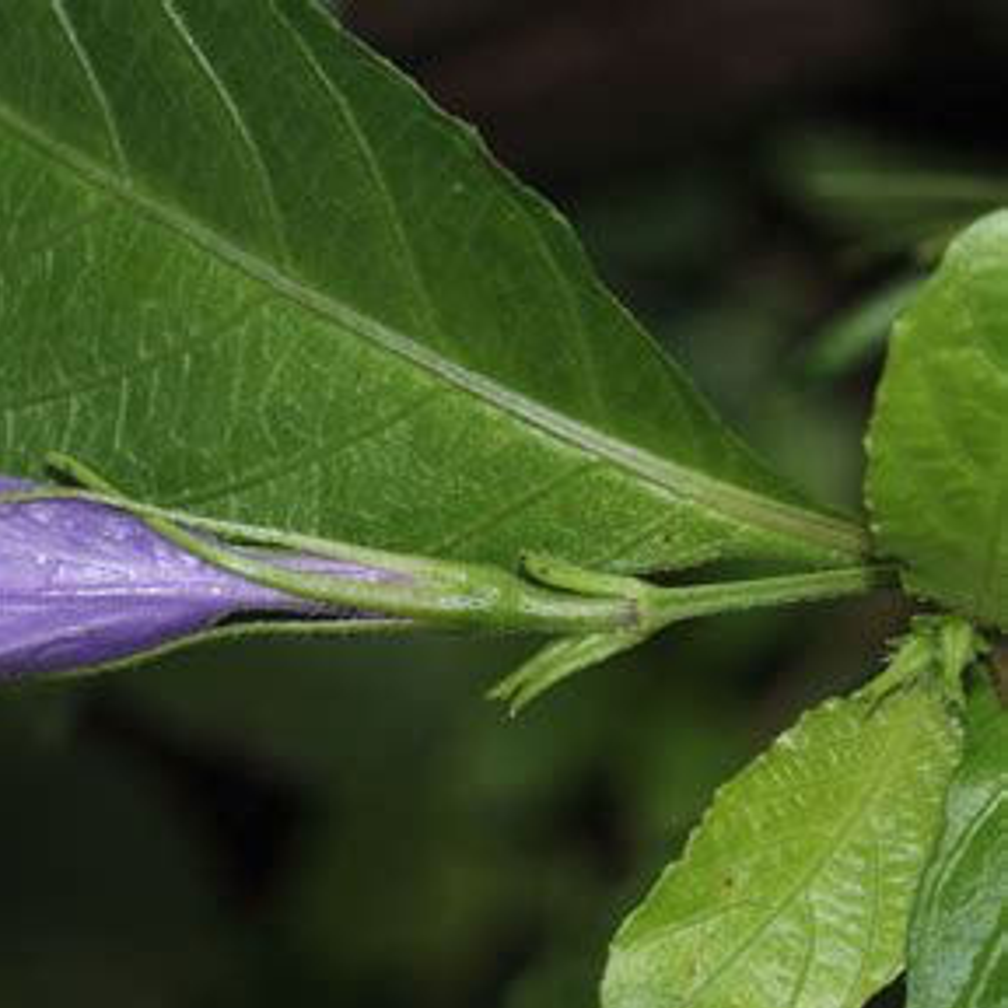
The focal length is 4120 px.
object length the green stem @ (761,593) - 0.4 inches
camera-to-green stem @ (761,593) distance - 6.9 inches
